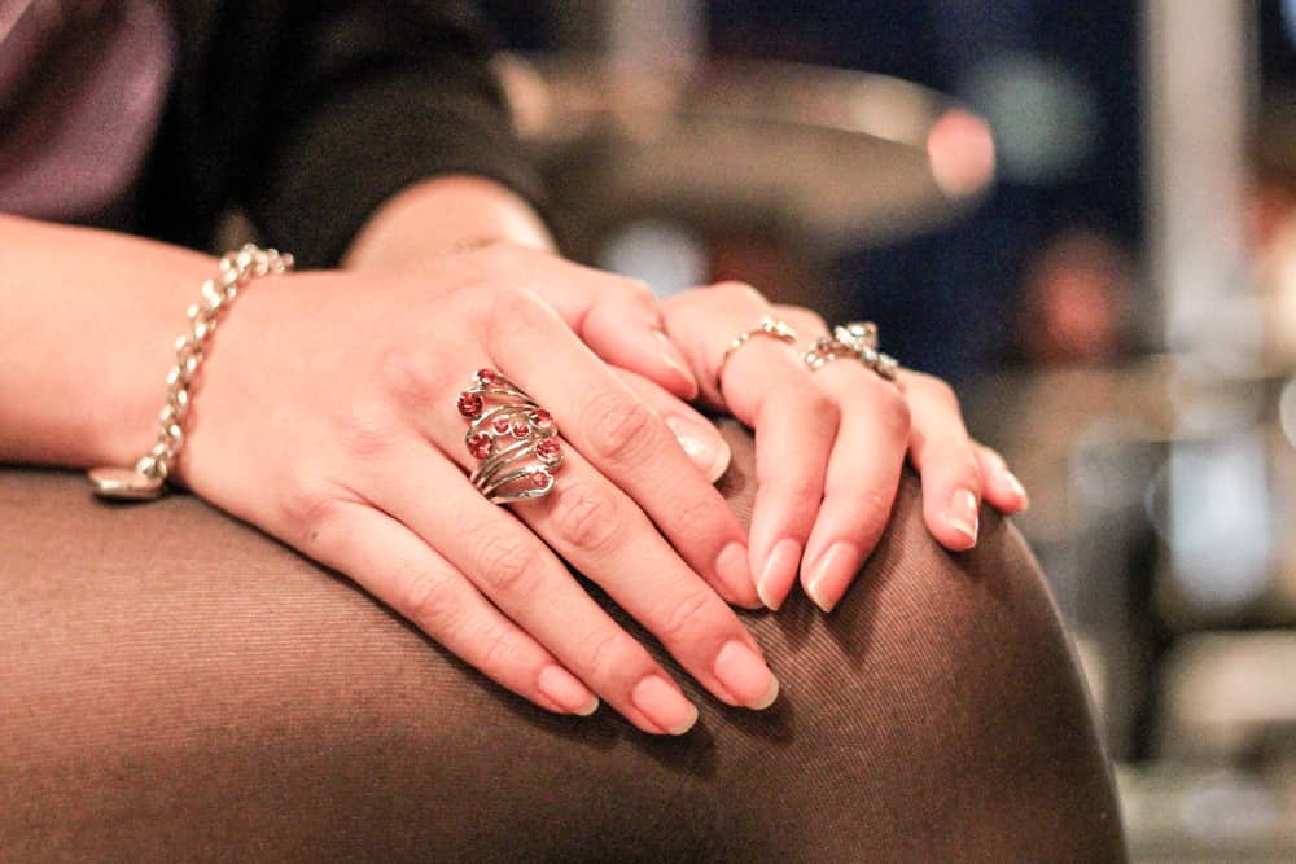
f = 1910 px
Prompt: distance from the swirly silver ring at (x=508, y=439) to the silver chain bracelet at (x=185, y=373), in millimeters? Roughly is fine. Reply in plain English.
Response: The estimated distance from the silver chain bracelet at (x=185, y=373) to the swirly silver ring at (x=508, y=439) is 95 mm.

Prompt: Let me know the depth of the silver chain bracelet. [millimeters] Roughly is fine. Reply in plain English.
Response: In camera coordinates, the silver chain bracelet has a depth of 496 mm.

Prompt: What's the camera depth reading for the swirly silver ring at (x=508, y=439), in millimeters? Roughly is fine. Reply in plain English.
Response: Relative to the camera, the swirly silver ring at (x=508, y=439) sits at a depth of 460 mm.

